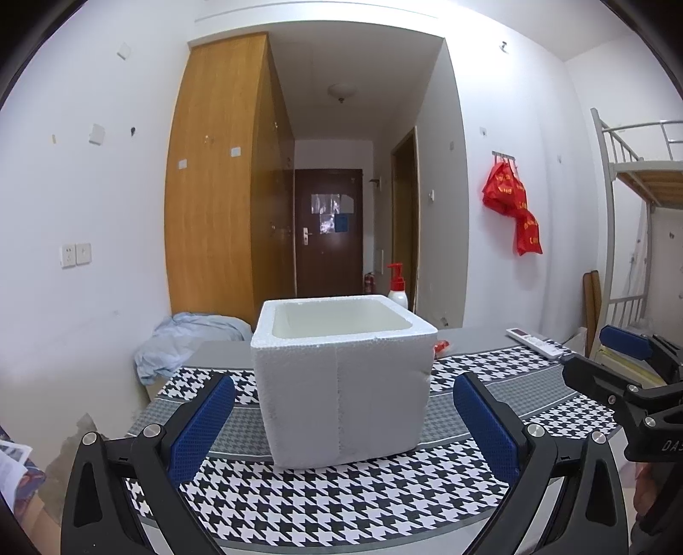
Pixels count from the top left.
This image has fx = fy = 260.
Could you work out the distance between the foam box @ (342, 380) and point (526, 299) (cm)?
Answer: 184
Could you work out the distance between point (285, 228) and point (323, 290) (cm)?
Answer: 141
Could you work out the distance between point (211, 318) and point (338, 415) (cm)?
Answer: 139
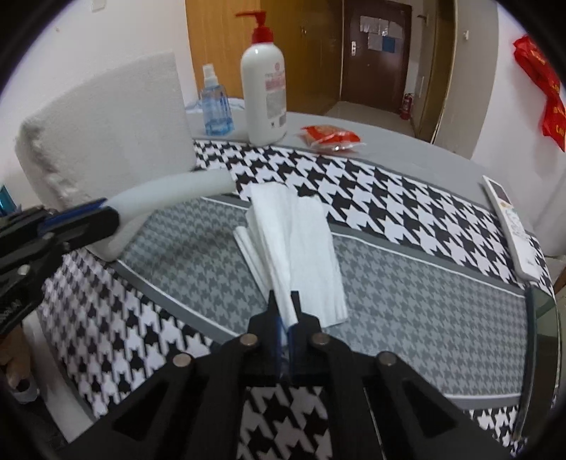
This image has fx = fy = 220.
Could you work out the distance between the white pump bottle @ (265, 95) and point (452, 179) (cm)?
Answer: 28
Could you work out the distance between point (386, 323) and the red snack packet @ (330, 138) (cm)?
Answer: 22
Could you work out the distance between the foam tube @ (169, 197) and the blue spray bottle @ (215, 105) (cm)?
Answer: 26
